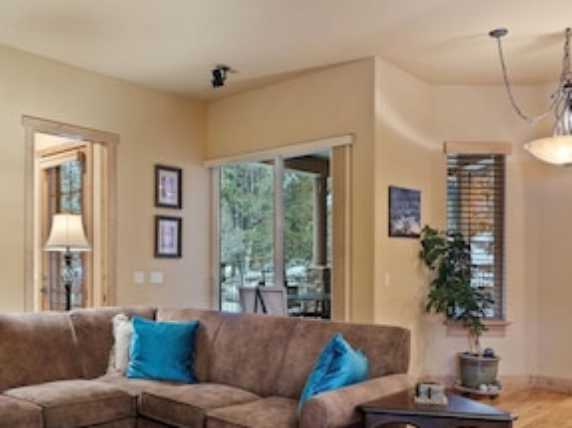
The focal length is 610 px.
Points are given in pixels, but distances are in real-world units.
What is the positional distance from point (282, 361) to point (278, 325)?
241 millimetres

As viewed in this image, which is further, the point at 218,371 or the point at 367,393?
the point at 218,371

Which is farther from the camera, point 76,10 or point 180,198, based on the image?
point 180,198

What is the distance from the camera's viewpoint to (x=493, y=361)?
587 cm

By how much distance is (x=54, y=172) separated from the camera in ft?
21.7

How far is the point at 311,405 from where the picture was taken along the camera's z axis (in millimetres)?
2656

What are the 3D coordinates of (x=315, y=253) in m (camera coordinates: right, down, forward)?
(0.27, 0.41, 6.10)

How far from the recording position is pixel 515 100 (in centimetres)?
649

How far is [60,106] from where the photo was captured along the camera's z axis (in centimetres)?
525

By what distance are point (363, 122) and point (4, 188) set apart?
10.2 feet

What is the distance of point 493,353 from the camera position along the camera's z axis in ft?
19.7

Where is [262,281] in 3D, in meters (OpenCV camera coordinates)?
(-0.27, 0.72, 6.35)

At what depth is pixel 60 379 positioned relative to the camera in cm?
369

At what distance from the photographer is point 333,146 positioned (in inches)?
224

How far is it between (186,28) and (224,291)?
2962mm

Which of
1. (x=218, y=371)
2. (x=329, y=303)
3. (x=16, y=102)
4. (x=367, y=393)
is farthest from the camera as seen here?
(x=329, y=303)

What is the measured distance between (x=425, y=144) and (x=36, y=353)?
166 inches

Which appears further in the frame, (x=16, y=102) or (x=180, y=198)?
(x=180, y=198)

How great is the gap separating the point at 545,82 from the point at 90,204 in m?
4.56

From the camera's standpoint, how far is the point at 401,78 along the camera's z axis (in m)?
5.91

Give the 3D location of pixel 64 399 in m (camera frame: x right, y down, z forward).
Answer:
(-1.23, 1.03, 3.17)

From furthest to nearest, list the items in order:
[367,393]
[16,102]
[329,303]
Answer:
[329,303] > [16,102] > [367,393]

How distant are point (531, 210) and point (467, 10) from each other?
2.60 meters
